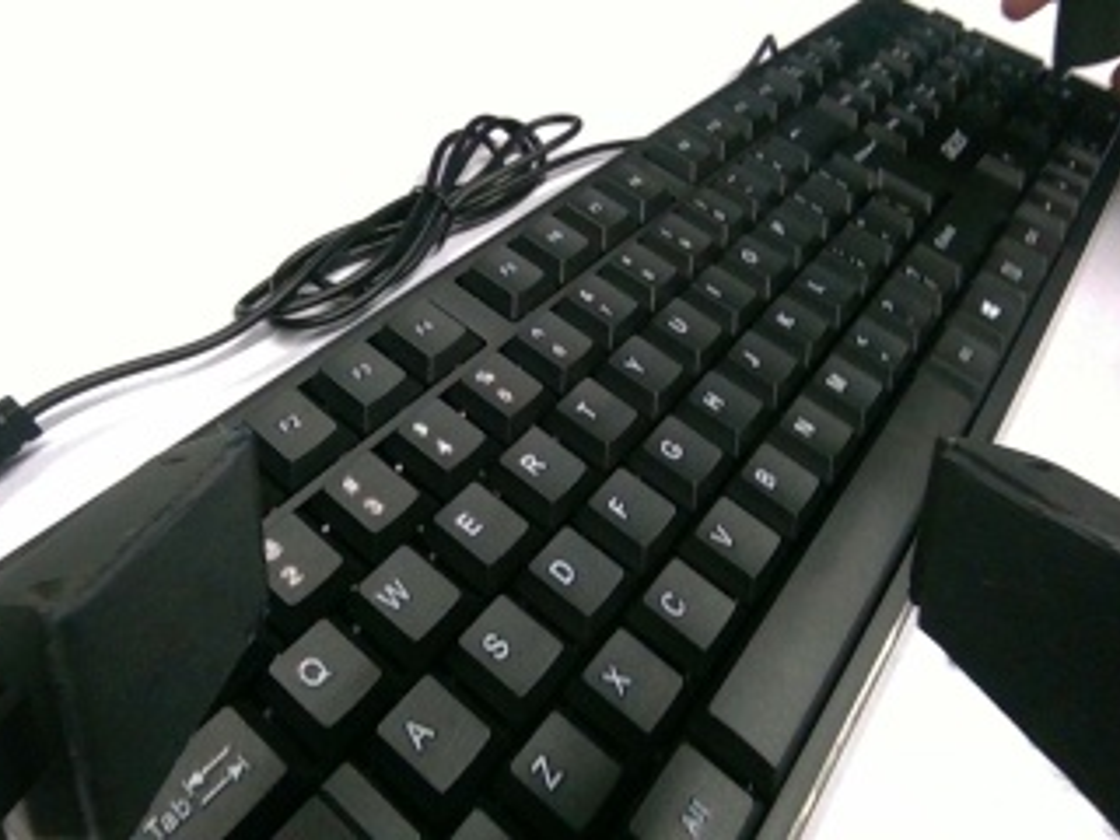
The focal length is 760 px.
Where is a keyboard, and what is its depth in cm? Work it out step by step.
Pixel: (596, 456)
Edge pixels: (348, 330), (900, 602)
Size in the image = √((900 - 348)² + (602 - 330)²) = 615 px
Real size ≈ 12.7 cm
Depth = focal length × real size / size in the image = 760 × 12.7 / 615 = 15.7 cm
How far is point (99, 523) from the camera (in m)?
0.069
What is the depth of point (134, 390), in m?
0.173
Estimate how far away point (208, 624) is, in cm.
7.8
